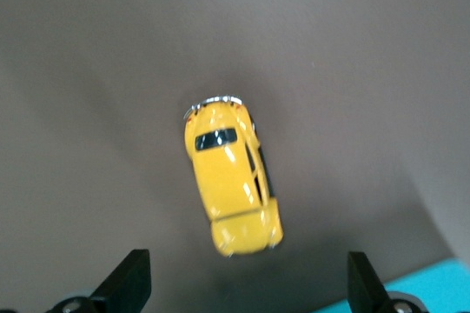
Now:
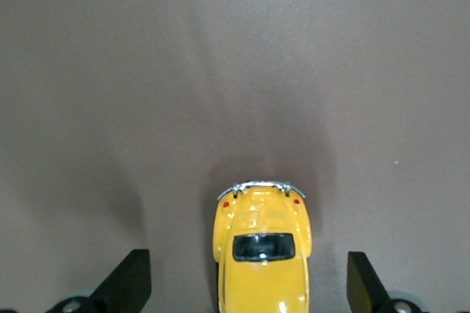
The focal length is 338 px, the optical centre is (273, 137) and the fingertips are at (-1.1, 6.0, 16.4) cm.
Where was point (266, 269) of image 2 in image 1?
[215, 153]
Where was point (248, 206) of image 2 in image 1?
[204, 117]
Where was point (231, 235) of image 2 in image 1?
[194, 137]
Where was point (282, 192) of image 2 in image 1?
[228, 103]
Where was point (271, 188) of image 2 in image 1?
[219, 102]
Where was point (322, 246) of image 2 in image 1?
[268, 141]
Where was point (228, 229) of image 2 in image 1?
[192, 135]
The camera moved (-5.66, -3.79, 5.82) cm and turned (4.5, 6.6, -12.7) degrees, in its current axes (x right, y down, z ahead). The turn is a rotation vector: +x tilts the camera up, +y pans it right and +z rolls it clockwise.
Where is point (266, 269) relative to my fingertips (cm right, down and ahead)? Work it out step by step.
Same point in image 1: (215, 153)
Lens distortion: small
Without the rotation = (215, 153) rotated by (-4.5, -6.6, 12.7) degrees = (169, 162)
Shift in y = 162 - 269 = -107 px
Pixels from centre = 162 - 137 = 25 px
Depth = (focal length * move down - pixels from centre * move ahead) / shift = (338 * (-3.79) - 25 * 5.82) / (-107) = (-1281.02 - 145.5) / (-107) = -1426.52 / (-107) = 13.3 cm
Right of the camera = (x - centre x) * depth / focal length = (266 - 273) * 13.3 / 338 = -0.3 cm
Down from the camera = (y - centre y) * depth / focal length = (269 - 137) * 13.3 / 338 = 5.2 cm
Offset = (right, down, depth) - fingertips = (-0.3, 5.2, 13.3) - (-1.1, 6.0, 16.4) = (0.8, -0.8, -3.1) cm
If I closed now, would that point be between the fingertips? maybe
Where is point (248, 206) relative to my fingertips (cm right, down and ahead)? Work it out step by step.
Same point in image 1: (204, 117)
Lens distortion: small
Without the rotation = (204, 117) rotated by (-4.5, -6.6, 12.7) degrees = (166, 124)
Shift in x = 166 - 248 = -82 px
Pixels from centre = 166 - 273 = -107 px
Depth = (focal length * move right - pixels from centre * move ahead) / shift = (338 * (-5.66) - (-107) * 5.82) / (-82) = (-1913.08 - (-622.74)) / (-82) = -1290.34 / (-82) = 15.7 cm
Right of the camera = (x - centre x) * depth / focal length = (248 - 273) * 15.7 / 338 = -1.2 cm
Down from the camera = (y - centre y) * depth / focal length = (206 - 137) * 15.7 / 338 = 3.2 cm
Offset = (right, down, depth) - fingertips = (-1.2, 3.2, 15.7) - (-1.1, 6.0, 16.4) = (-0.1, -2.8, -0.7) cm
If I closed now, would that point be between the fingertips? no
